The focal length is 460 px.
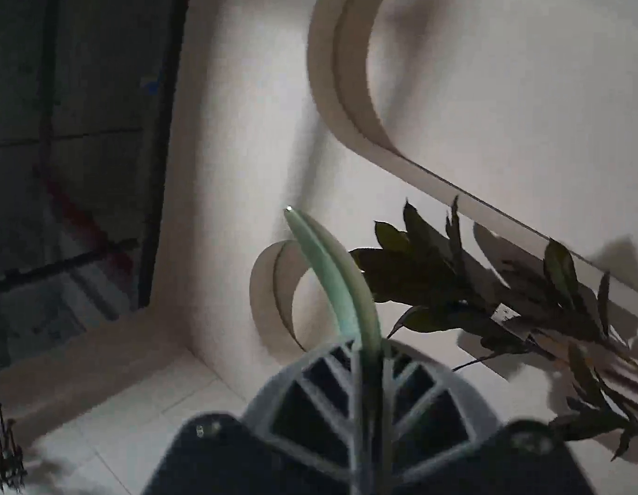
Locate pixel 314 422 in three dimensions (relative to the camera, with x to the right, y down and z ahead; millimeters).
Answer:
(-1, 35, 90)

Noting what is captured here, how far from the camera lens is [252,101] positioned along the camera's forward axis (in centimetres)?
207.4

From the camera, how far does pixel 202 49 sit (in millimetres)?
2198

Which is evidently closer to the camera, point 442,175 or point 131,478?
point 442,175

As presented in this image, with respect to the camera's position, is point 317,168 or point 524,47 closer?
point 524,47

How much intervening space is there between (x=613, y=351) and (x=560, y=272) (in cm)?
29.8

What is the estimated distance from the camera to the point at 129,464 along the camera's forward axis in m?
2.272

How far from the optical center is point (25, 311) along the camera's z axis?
465.0 centimetres

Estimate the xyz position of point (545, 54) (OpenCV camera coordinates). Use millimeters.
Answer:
(757, -646, 1394)

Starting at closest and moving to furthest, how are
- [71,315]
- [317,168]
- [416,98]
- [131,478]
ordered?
[416,98]
[317,168]
[131,478]
[71,315]

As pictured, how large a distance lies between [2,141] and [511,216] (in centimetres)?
376.5

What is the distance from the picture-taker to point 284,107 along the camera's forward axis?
6.428 feet

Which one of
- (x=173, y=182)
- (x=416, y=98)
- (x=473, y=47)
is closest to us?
(x=473, y=47)

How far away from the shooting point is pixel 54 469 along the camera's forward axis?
2.142 meters

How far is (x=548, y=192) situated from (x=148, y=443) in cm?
226.4

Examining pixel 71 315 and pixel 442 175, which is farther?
pixel 71 315

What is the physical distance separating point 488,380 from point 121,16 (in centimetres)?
334.6

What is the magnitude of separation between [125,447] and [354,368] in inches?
104.07

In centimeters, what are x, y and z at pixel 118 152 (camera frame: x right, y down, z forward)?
(-192.6, -88.5, 436.2)

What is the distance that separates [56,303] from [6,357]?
714 millimetres

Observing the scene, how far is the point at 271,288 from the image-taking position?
8.479 feet

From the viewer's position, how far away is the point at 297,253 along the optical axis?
243.2cm

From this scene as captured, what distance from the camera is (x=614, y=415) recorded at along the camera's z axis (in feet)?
4.024
